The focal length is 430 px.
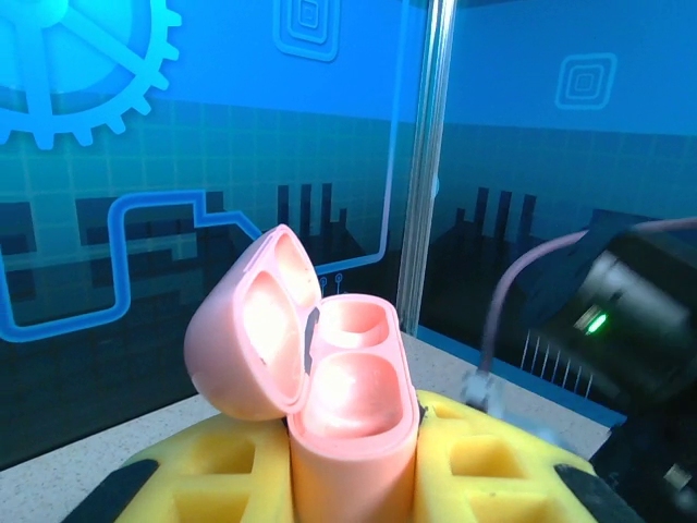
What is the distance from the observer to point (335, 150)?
689 mm

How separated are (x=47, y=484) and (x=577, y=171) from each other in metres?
0.792

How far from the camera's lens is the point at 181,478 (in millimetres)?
62

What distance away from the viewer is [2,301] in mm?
431

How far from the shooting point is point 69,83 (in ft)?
1.398

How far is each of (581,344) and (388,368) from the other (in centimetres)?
13.6

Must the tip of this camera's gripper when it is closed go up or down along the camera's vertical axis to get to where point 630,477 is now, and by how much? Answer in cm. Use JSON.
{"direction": "down", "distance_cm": 6.5}

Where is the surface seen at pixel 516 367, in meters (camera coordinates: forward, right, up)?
(0.761, 0.304, -0.193)

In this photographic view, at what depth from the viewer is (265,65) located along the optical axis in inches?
22.36

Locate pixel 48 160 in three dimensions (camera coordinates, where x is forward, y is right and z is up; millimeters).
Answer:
(429, -307, 102)

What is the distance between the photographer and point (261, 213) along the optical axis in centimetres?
62.1

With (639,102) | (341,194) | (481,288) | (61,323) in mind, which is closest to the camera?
(61,323)

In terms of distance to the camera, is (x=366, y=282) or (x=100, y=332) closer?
(x=100, y=332)

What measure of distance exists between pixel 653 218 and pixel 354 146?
45.4 centimetres

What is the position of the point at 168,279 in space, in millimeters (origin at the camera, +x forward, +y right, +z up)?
(547, -233, -24)

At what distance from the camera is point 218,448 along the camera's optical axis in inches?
2.71

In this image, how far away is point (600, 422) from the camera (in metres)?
0.627

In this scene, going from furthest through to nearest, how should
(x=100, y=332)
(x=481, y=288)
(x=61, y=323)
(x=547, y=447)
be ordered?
(x=481, y=288) → (x=100, y=332) → (x=61, y=323) → (x=547, y=447)

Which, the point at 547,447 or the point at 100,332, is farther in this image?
the point at 100,332

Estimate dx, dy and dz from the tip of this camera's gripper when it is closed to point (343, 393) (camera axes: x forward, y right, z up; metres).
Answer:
(-0.013, -0.002, 0.009)

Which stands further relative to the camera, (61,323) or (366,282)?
(366,282)

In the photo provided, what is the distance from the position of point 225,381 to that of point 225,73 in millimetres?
555

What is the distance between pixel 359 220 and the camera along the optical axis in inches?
30.25

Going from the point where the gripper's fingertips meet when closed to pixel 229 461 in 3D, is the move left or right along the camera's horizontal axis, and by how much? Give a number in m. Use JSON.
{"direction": "left", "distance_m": 0.020}

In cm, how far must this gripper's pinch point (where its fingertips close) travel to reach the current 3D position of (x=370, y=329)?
2.1

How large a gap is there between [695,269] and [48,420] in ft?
1.995

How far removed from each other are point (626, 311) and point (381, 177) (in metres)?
0.633
